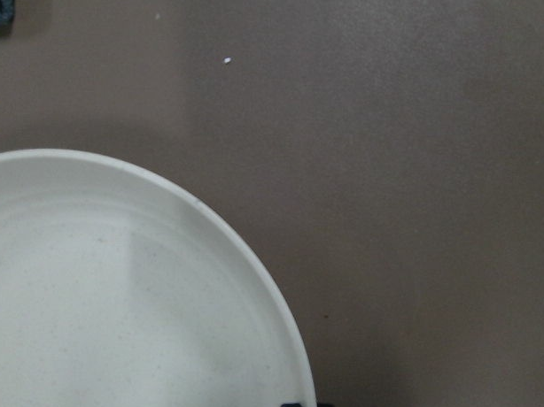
(1) If I drew a straight line from the spot at pixel (54, 199) to the spot at pixel (503, 258), how long would it be, in centimetres? Digits only.
Solution: 17.4
(2) Need depth of the spot at pixel (149, 378) from the camera. (in centimetres) Digits only.
Solution: 16.3
(3) Camera distance of the spot at pixel (136, 36), in centimetres? Digits only.
Solution: 16.8
(4) Checking: how far is the spot at pixel (136, 57) from my camera right now, in centimetres? Digits only.
Solution: 16.8
(5) How far off is the spot at pixel (19, 47) from whoever took this picture, in centimetres? Digits only.
Solution: 17.4
(6) How far into the scene is the spot at pixel (503, 258), counting from the camera, in centimetres? Digits only.
Solution: 15.5
